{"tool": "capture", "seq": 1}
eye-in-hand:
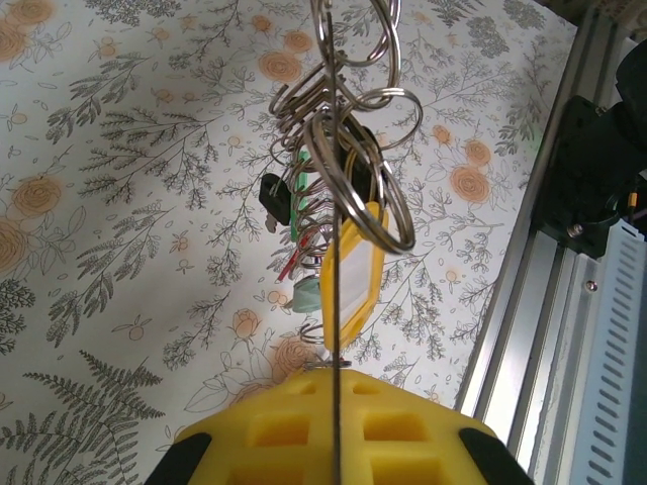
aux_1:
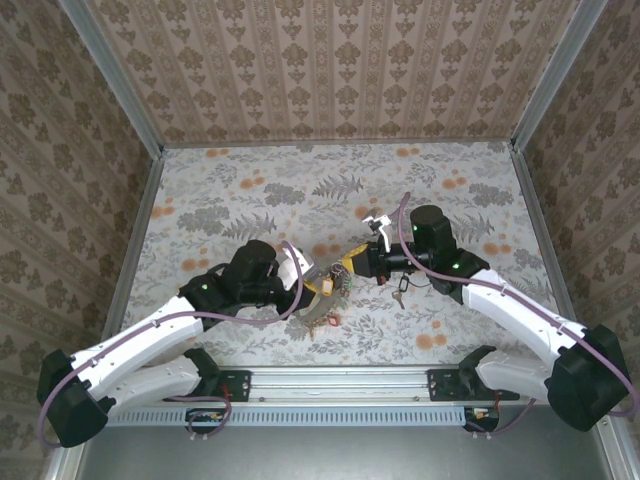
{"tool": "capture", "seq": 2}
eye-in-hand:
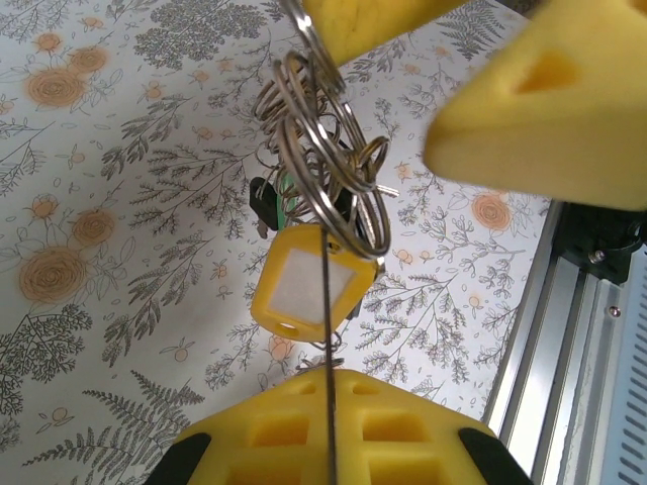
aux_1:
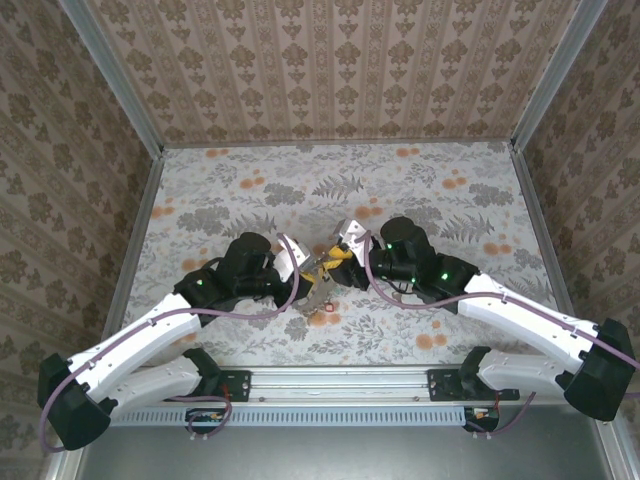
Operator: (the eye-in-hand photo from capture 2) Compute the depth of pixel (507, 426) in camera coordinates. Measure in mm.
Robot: About 283 millimetres from the camera.
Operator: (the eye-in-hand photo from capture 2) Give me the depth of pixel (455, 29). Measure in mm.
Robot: That's 491 millimetres.
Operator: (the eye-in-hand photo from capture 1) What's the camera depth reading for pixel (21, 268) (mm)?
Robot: Roughly 237 millimetres.
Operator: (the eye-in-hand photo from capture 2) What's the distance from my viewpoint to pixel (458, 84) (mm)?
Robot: It's roughly 445 millimetres from the lens.
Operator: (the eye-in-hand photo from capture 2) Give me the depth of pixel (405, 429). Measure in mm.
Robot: Maybe 73 millimetres.
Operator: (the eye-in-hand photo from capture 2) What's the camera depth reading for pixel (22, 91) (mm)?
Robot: That's 323 millimetres.
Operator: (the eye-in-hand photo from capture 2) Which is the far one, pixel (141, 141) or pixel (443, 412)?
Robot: Pixel (141, 141) is further.
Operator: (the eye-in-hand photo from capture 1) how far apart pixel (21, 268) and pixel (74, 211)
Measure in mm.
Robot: Somewhere around 46 millimetres.
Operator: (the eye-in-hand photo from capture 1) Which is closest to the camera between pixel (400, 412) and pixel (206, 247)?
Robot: Pixel (400, 412) is closer.
